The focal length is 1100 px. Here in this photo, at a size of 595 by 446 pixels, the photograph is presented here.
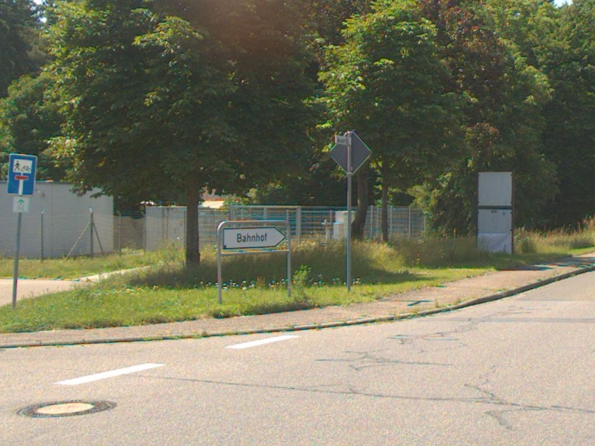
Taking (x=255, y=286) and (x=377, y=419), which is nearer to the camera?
(x=377, y=419)

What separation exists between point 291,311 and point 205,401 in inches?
327

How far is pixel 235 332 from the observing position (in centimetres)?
1489

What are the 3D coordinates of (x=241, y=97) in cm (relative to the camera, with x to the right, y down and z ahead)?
(-125, -271, 2517)

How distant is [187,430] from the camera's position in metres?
8.01

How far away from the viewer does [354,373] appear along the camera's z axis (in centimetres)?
1063

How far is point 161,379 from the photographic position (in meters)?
10.6

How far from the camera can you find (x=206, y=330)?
14.7m

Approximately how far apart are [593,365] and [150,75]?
1586cm

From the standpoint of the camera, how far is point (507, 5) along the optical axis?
7574cm

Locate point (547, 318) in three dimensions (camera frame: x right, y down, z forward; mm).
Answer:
(3709, 1354, 16050)

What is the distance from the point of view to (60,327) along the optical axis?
15475 millimetres

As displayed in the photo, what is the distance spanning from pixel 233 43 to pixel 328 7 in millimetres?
10089

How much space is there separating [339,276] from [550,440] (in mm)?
16484

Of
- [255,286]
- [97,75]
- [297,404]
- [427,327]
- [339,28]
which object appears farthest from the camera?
[339,28]

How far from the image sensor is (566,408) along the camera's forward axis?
8.40m

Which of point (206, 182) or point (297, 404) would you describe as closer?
point (297, 404)

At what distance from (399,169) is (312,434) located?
22.8m

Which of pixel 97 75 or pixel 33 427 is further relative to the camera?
pixel 97 75

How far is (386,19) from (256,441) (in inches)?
901

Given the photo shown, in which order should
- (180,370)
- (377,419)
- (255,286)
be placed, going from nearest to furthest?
1. (377,419)
2. (180,370)
3. (255,286)

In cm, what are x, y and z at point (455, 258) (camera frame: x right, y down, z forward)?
(429, 92, 2959)

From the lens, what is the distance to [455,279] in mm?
23501
